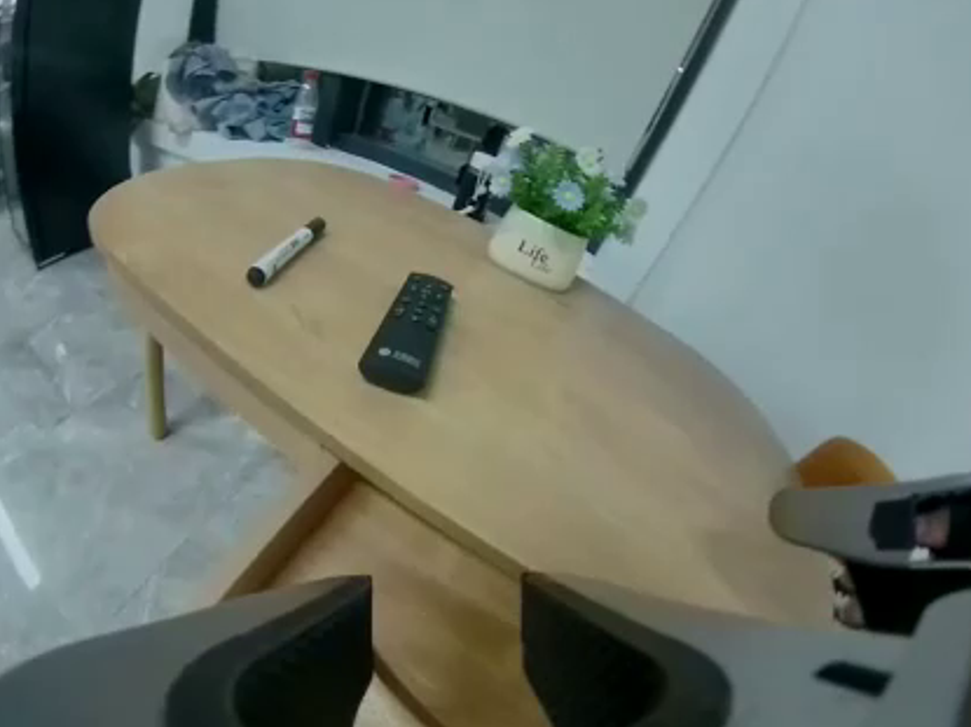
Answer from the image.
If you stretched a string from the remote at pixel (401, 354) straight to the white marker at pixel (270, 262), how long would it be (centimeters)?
approx. 14.4 cm
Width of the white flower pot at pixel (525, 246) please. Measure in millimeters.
approx. 70 mm
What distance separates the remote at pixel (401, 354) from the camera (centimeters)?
approx. 21.9 cm
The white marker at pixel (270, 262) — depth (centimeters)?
approx. 25.4 cm
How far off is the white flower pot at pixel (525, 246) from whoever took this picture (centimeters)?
approx. 41.6 cm
